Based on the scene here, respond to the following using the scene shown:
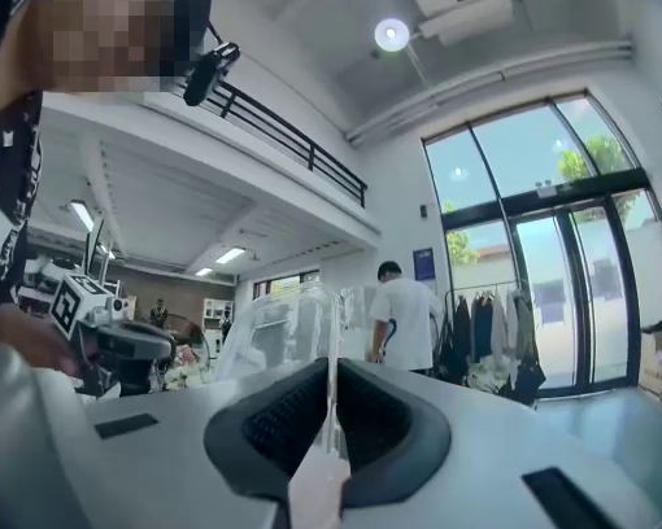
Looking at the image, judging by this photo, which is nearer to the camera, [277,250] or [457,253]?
[457,253]

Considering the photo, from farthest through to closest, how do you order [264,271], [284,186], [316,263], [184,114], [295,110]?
[264,271] > [316,263] > [295,110] > [284,186] > [184,114]

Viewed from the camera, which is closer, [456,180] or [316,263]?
[456,180]

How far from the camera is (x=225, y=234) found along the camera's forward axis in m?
3.112

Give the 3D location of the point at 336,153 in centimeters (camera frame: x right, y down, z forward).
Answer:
(10.9, -219.1, 358.1)

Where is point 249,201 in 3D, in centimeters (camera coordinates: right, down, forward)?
(-112.2, -87.0, 254.7)

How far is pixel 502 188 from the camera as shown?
2.369 metres

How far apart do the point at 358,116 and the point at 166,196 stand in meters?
4.458

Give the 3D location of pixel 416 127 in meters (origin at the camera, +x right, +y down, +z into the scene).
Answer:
(1.697, -2.766, 3.303)

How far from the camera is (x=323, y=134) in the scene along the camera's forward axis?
11.146 feet

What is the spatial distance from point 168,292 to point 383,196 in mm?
7024

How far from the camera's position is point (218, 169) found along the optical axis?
151.1 centimetres

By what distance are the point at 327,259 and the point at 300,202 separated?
2.212 meters

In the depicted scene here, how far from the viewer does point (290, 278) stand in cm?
540.0

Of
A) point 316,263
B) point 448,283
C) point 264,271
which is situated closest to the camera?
point 448,283

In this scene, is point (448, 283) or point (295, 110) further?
point (295, 110)

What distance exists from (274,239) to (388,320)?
117.78 inches

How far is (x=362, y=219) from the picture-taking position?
3.013m

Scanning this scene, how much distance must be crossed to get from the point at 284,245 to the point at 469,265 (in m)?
3.510

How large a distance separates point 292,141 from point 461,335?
3476 mm

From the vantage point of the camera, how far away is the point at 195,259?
189.42 inches

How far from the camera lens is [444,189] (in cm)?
306.6

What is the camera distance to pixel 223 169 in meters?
1.537
